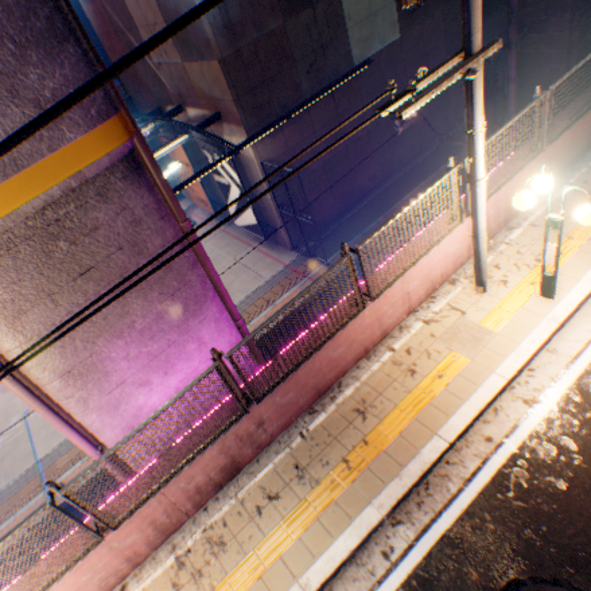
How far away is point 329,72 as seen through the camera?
1842cm

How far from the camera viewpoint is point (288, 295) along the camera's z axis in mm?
18905

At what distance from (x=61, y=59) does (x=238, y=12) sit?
12803 mm

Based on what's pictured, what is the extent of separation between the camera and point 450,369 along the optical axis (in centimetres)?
724

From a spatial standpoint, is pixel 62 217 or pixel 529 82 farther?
pixel 529 82

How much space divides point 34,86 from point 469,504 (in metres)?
7.40

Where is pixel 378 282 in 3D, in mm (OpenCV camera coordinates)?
(1407, -245, 7667)

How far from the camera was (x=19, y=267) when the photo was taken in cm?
514

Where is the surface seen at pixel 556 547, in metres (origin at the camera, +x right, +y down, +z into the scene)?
(3.03, 2.95, 5.47)

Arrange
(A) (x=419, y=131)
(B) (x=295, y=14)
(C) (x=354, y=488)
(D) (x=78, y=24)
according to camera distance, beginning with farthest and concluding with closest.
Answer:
(A) (x=419, y=131), (B) (x=295, y=14), (C) (x=354, y=488), (D) (x=78, y=24)

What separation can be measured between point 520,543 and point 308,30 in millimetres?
17875

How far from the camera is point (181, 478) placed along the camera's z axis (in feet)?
20.0

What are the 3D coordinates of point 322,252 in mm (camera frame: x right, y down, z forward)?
(1159, -2045, 20376)

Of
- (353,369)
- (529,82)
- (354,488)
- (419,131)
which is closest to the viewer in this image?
(354,488)

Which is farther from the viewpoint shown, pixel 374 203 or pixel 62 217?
pixel 374 203

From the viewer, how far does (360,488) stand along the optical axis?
20.7 ft

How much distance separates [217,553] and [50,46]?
6833mm

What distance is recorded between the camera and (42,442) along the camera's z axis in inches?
661

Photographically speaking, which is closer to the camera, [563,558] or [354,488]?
[563,558]

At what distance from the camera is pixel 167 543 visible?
6399 mm

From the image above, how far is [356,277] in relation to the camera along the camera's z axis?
6.76 meters

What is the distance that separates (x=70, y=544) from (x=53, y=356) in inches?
96.1

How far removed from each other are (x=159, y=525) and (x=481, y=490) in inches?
178
